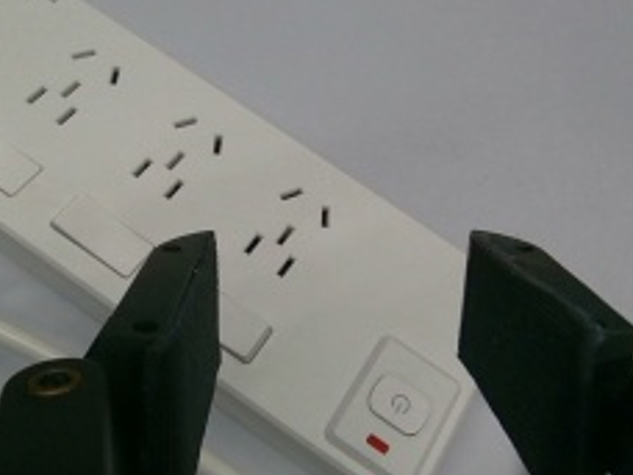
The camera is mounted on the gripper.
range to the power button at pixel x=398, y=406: 17.3 cm
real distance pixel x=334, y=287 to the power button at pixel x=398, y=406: 4.1 cm
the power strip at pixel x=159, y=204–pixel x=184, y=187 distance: 1.0 cm
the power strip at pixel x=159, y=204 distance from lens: 19.0 cm
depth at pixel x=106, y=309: 17.7 cm
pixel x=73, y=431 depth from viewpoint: 6.3 cm
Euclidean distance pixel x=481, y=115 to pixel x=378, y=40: 5.7 cm
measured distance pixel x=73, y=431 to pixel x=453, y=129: 22.6 cm
